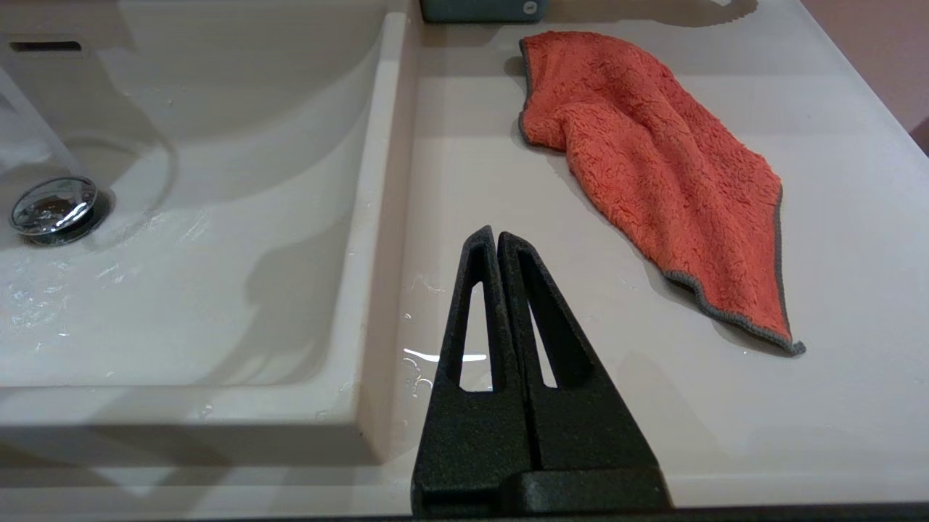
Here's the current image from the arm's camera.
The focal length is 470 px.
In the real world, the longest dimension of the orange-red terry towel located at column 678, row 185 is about 245 mm.
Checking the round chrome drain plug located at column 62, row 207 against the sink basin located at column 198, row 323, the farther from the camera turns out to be the round chrome drain plug.
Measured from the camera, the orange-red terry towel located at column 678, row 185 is 296 mm away.
